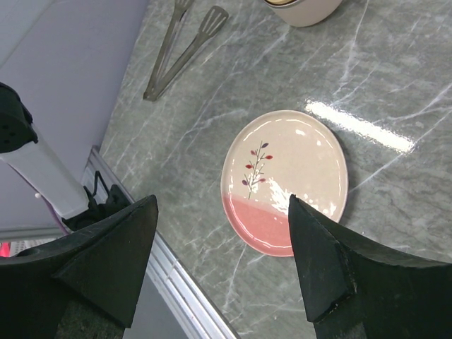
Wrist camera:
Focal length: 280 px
- Would the gripper still be short of the plate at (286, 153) after advancing 80 mm in the direction it points?
= yep
- How far to the left or right of where the gripper is pointing is the plate, in millimetres? Use signs: + is right.
= 83
